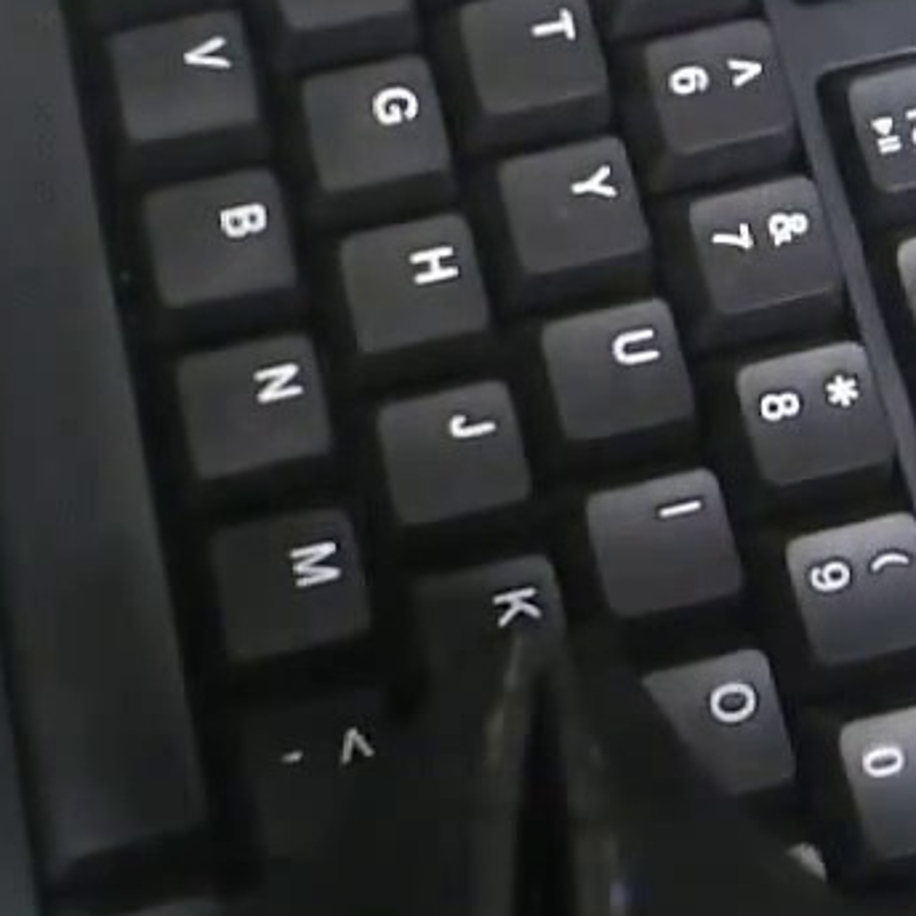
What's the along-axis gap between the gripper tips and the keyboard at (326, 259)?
37 millimeters.
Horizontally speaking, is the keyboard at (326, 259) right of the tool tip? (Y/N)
N.
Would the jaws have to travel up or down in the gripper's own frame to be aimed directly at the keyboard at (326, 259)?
Up.
